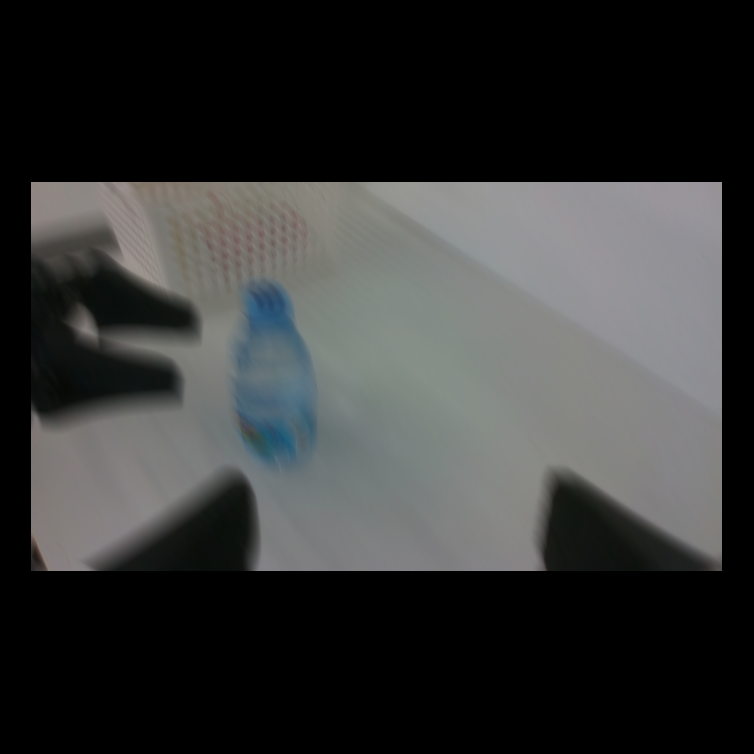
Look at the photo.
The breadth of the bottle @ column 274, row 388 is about 6.1cm.
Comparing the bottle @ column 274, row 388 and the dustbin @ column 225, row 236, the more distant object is the dustbin.
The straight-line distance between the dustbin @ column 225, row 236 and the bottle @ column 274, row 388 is 26.6cm.
